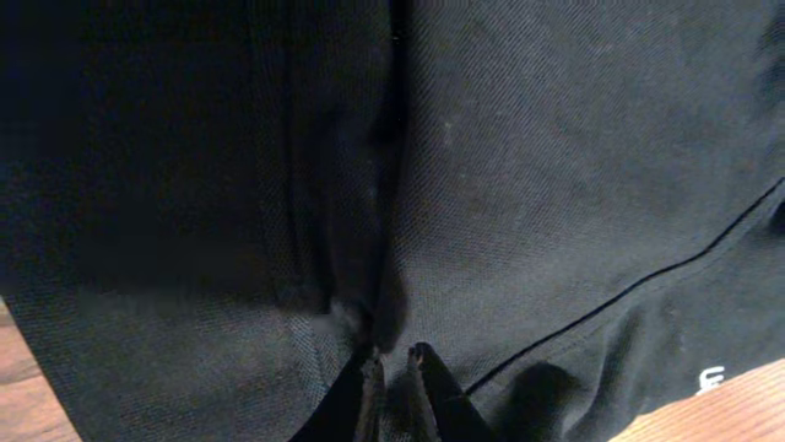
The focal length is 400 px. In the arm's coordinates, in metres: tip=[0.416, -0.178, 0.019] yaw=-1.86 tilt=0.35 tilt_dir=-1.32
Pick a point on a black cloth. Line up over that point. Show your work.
Black cloth: at (317, 177)
Going straight down, the gripper lands at: (375, 329)
Gap right in the image ≈ -0.014 m
Gap up in the image ≈ 0.042 m
Image right, in the arm's axes = (cos(yaw), sin(yaw)) = (cos(-1.86), sin(-1.86)) = (-0.285, -0.958)
Image up, in the arm's axes = (-sin(yaw), cos(yaw)) = (0.958, -0.285)
Move = gap right × image right + gap up × image up = -0.014 × (-0.285, -0.958) + 0.042 × (0.958, -0.285) = (0.044, 0.001) m
New position = tip + move = (0.416, -0.178) + (0.044, 0.001) = (0.460, -0.177) m
Length of the move = √(0.044² + 0.001²) = 0.044 m
Lined up before the move (within 0.02 m)? 0.044 ≥ 0.02, so no
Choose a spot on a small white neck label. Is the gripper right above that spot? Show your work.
Small white neck label: at (709, 379)
Going straight down, the gripper lands at: (375, 329)
Gap right in the image ≈ 0.140 m
Gap up in the image ≈ -0.046 m
Image right, in the arm's axes = (cos(yaw), sin(yaw)) = (cos(-1.86), sin(-1.86)) = (-0.285, -0.958)
Image up, in the arm's axes = (-sin(yaw), cos(yaw)) = (0.958, -0.285)
Move = gap right × image right + gap up × image up = 0.140 × (-0.285, -0.958) + (-0.046) × (0.958, -0.285) = (-0.084, -0.121) m
New position = tip + move = (0.416, -0.178) + (-0.084, -0.121) = (0.332, -0.299) m
Length of the move = √((-0.084)² + (-0.121)²) = 0.147 m
Lined up (within 0.02 m)? 0.147 ≥ 0.02, so no
